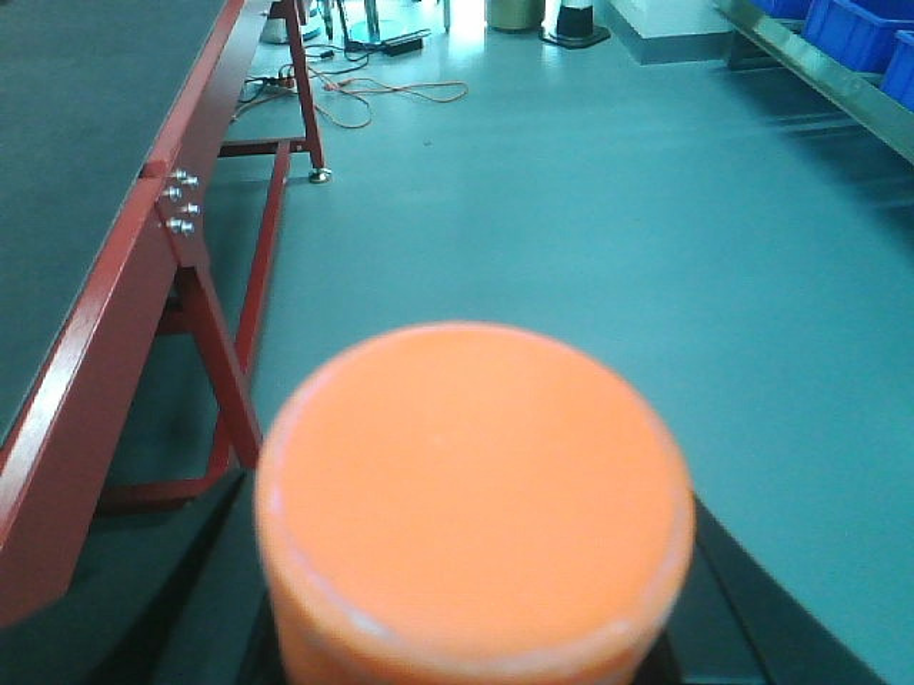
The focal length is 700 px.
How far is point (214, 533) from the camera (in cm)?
9.5
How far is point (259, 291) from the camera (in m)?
1.744
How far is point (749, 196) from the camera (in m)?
2.118
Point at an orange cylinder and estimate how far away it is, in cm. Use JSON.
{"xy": [470, 484], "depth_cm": 7.6}
